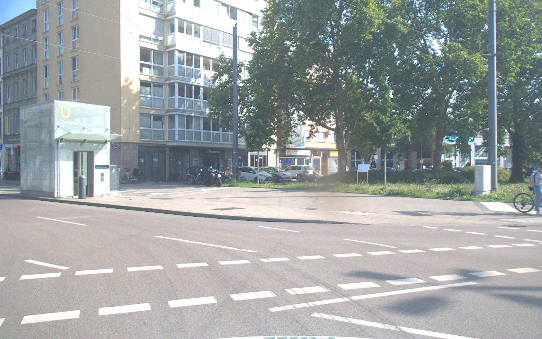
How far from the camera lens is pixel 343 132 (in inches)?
1480

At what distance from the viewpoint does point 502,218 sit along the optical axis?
12529mm

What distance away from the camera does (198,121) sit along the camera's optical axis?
42303mm

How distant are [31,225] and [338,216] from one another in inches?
299

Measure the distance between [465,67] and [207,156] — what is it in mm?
25518

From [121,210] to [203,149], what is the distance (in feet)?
103

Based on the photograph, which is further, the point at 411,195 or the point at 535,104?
the point at 535,104

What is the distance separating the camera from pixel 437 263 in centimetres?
622

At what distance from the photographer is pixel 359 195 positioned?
756 inches

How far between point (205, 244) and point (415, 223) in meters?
5.70

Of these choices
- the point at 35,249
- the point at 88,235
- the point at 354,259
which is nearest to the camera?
the point at 354,259

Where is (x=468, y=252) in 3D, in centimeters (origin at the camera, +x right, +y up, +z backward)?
(299, -127, -705)

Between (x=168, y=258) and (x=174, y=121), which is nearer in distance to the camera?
(x=168, y=258)

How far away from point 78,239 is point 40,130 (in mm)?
15671

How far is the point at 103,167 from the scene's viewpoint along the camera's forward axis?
22490 millimetres

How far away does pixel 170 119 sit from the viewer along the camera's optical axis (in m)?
41.1

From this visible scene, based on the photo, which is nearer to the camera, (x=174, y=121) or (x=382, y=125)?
(x=382, y=125)

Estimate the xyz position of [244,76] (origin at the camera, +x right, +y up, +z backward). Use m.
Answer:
(-2.62, 7.38, -39.26)

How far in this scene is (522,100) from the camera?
3903 centimetres

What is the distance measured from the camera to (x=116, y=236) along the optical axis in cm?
850

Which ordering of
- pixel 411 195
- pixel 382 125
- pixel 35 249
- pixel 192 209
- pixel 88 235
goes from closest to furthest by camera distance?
pixel 35 249
pixel 88 235
pixel 192 209
pixel 411 195
pixel 382 125

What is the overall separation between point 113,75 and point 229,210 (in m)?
28.5

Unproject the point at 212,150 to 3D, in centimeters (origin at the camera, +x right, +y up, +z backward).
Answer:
(-650, 163, -4680)
